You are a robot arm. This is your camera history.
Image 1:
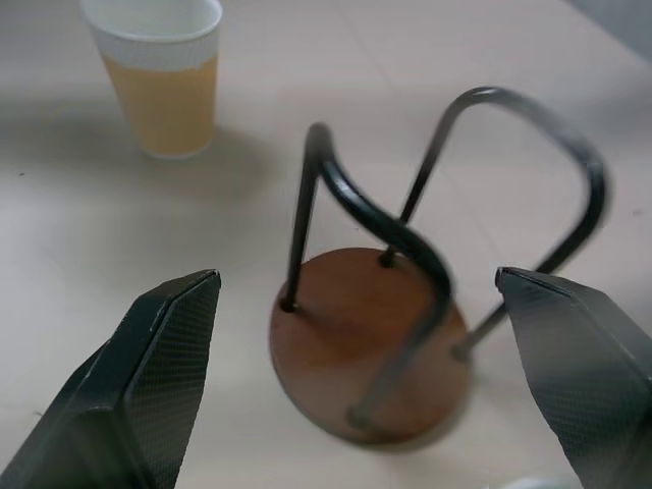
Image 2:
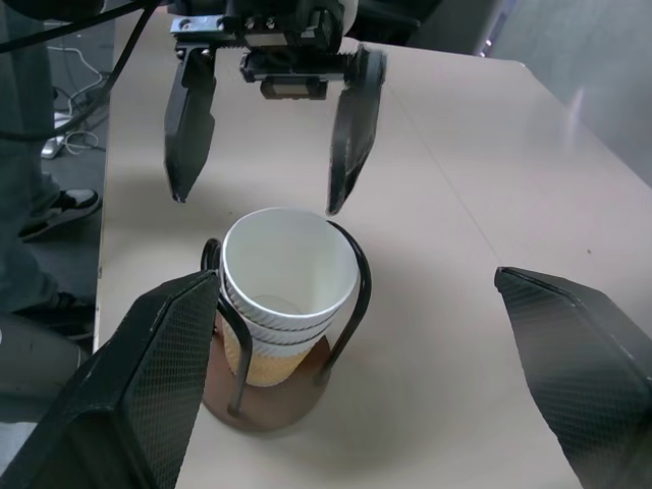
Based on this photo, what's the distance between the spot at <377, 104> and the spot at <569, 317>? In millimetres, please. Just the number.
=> 127
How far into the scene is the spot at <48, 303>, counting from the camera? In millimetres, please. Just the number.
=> 950
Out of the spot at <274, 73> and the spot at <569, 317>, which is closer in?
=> spot at <569, 317>
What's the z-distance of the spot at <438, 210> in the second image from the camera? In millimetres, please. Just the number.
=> 473
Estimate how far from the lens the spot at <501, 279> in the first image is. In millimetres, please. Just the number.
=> 103
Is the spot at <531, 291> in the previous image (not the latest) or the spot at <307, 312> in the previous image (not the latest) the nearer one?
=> spot at <531, 291> in the previous image (not the latest)
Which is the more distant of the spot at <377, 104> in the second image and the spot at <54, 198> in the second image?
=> spot at <54, 198> in the second image
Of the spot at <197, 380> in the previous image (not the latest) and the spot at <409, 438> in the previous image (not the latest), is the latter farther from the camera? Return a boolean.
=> True
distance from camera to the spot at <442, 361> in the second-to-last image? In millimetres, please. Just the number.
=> 213
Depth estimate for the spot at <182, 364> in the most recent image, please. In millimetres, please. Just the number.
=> 76
